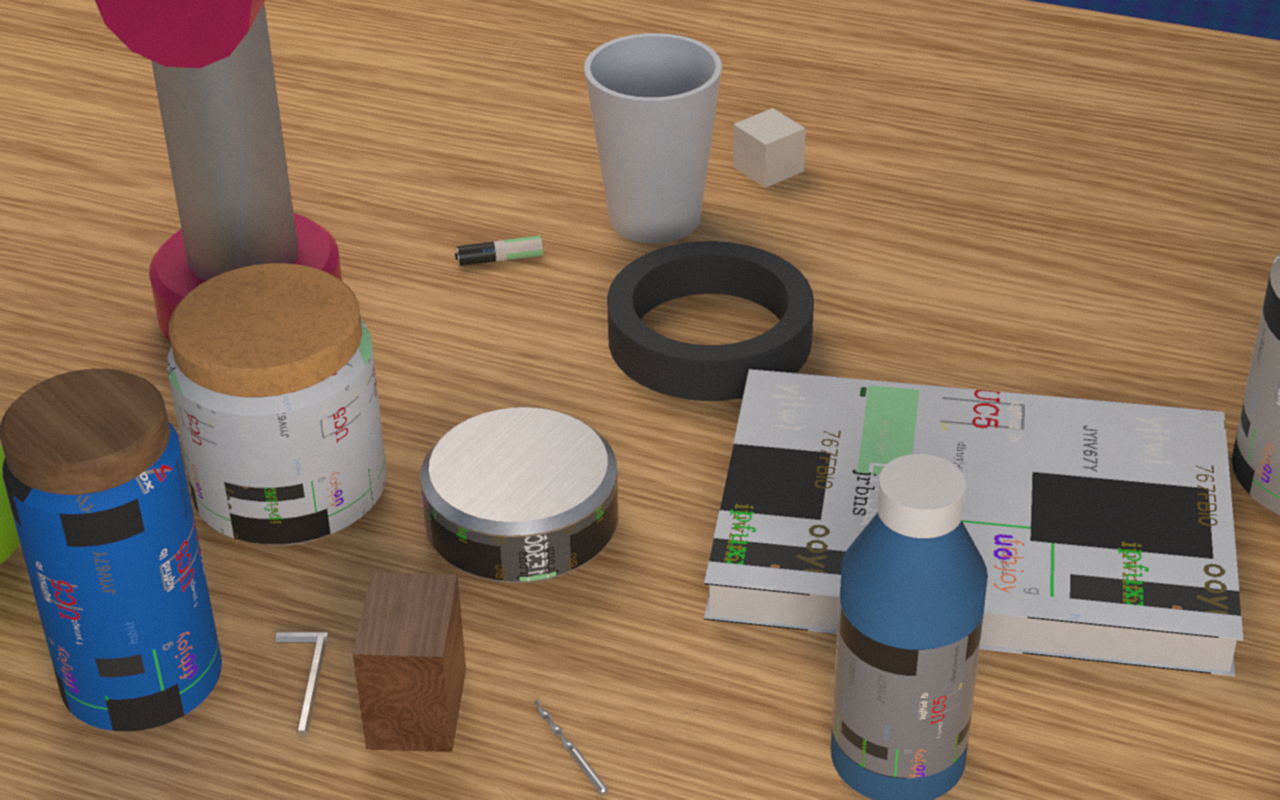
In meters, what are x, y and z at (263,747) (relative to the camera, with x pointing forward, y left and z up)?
(0.816, 0.148, -0.136)

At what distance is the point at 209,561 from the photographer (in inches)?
35.51

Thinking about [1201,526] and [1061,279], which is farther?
[1061,279]

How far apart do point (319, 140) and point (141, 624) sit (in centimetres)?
45.8

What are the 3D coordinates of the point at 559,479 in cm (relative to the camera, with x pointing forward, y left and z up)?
(88.8, 3.4, -3.4)

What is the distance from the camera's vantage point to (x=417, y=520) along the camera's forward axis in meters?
0.921

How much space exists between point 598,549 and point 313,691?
13.8cm

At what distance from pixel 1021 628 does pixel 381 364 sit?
0.345 m

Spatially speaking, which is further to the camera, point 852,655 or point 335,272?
point 335,272

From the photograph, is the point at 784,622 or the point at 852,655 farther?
the point at 784,622

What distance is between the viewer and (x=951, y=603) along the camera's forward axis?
730 millimetres

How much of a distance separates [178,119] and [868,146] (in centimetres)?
40.0

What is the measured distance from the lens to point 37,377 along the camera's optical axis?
100.8 centimetres

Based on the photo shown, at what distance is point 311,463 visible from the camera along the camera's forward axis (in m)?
0.879

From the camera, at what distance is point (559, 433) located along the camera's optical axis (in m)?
0.912

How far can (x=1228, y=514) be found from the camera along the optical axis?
88.5 centimetres

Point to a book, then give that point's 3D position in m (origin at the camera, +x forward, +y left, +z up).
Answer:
[1042,510], at (0.888, -0.172, -0.047)

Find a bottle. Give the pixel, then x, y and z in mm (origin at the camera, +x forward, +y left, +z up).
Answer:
(908, 637), at (734, -95, -84)

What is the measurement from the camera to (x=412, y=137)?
1181 mm
